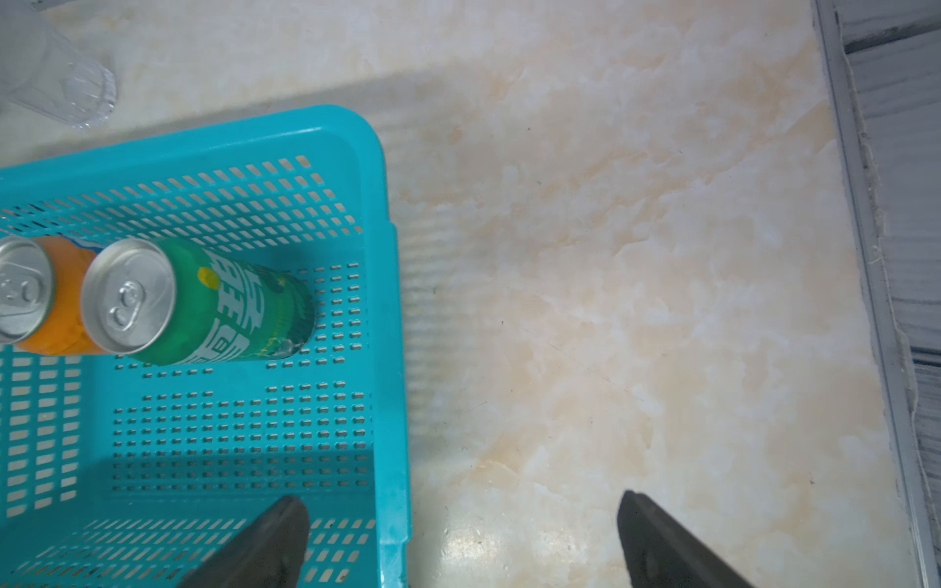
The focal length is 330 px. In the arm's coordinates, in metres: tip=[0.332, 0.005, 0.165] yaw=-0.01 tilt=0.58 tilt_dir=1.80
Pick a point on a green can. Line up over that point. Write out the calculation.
Green can: at (178, 303)
Going straight down, the gripper lands at: (497, 406)
Offset right in the picture ≈ -0.147 m
Offset up in the picture ≈ 0.059 m
Picture right, in the arm's axes = (cos(yaw), sin(yaw)) = (cos(-0.01), sin(-0.01)) = (1.000, -0.010)
Picture up, in the arm's axes = (-sin(yaw), cos(yaw)) = (0.010, 1.000)
Move = offset right × picture right + offset up × picture up = -0.147 × (1.000, -0.010) + 0.059 × (0.010, 1.000) = (-0.146, 0.060) m
New position = tip + move = (0.332, 0.005) + (-0.146, 0.060) = (0.186, 0.065) m
Distance to move = √((-0.146)² + 0.060²) = 0.158 m
Lined up already (within 0.02 m)? 0.158 ≥ 0.02, so no
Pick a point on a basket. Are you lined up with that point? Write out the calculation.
Basket: at (148, 458)
Going straight down, the gripper lands at: (497, 406)
Offset right in the picture ≈ -0.301 m
Offset up in the picture ≈ -0.051 m
Picture right, in the arm's axes = (cos(yaw), sin(yaw)) = (cos(-0.01), sin(-0.01)) = (1.000, -0.010)
Picture up, in the arm's axes = (-sin(yaw), cos(yaw)) = (0.010, 1.000)
Move = offset right × picture right + offset up × picture up = -0.301 × (1.000, -0.010) + (-0.051) × (0.010, 1.000) = (-0.302, -0.048) m
New position = tip + move = (0.332, 0.005) + (-0.302, -0.048) = (0.030, -0.043) m
Distance to move = √((-0.302)² + (-0.048)²) = 0.306 m
Lined up (within 0.02 m)? 0.306 ≥ 0.02, so no
